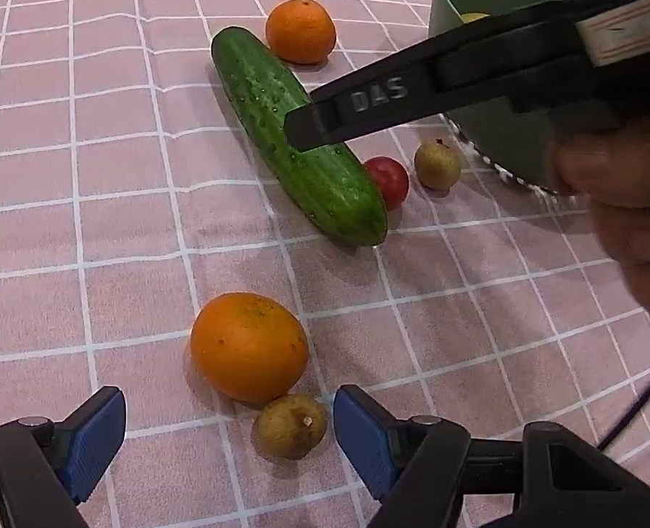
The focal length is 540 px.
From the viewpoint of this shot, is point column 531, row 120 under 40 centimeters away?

yes

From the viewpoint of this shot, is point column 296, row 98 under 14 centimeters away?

no

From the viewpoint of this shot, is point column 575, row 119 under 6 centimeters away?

no

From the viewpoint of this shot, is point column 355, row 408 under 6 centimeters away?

no

